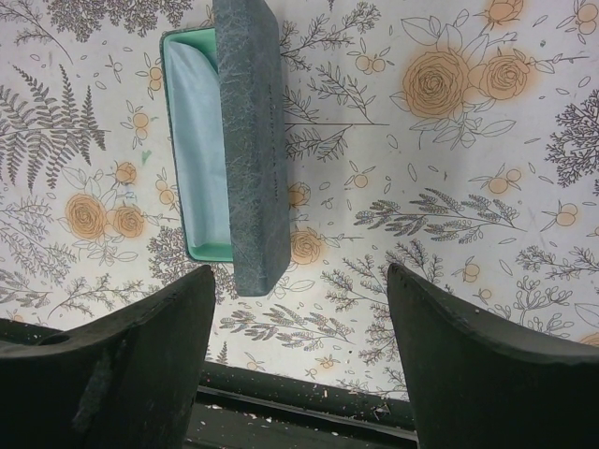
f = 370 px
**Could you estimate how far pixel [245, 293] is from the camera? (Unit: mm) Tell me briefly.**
Around 200 mm.

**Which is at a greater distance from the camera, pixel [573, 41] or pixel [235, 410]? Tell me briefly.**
Probably pixel [235, 410].

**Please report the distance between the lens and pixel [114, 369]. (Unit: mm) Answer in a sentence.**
It's roughly 72 mm from the lens.

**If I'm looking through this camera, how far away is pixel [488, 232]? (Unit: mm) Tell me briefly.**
Approximately 247 mm.

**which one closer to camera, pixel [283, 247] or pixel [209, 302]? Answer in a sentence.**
Pixel [209, 302] sits closer.

